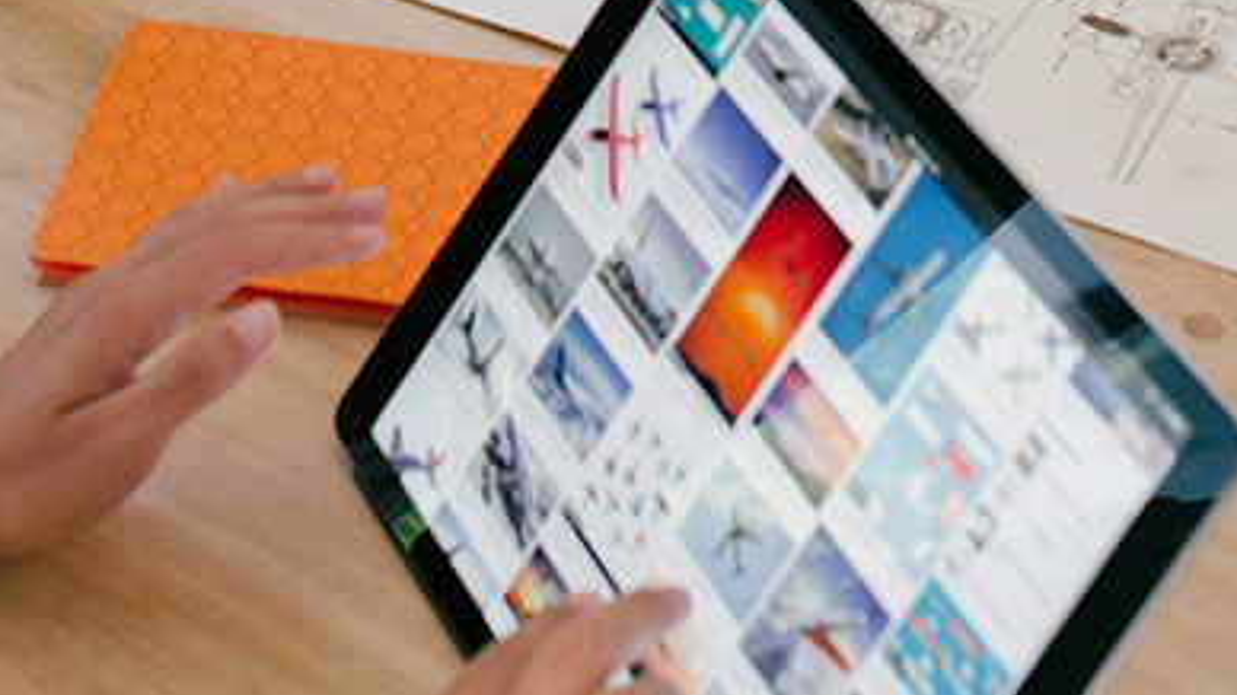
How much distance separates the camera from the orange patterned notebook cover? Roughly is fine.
1.12m.
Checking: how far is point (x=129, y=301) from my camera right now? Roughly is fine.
1.00m.
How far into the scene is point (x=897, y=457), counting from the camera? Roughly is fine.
0.88m.
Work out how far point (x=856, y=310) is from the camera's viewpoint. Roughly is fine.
0.89m.
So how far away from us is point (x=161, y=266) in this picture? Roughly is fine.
1.01m.
